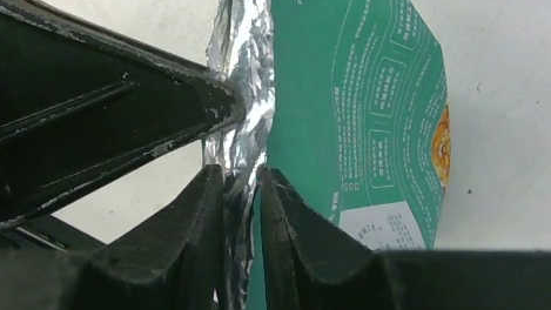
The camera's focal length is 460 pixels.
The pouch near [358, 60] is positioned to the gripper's right.
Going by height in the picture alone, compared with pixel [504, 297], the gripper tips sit higher.
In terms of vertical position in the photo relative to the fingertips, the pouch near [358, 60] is further up.
